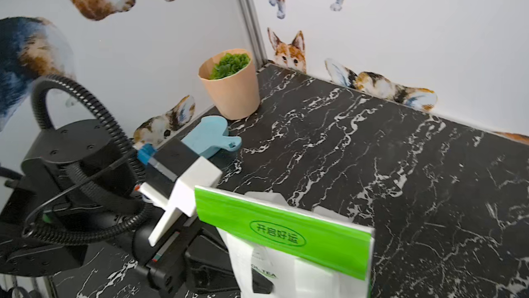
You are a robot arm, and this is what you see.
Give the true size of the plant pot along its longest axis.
about 17.1 cm

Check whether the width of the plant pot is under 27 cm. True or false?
true

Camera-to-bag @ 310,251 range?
about 15.5 cm

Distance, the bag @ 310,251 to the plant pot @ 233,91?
about 52.9 cm

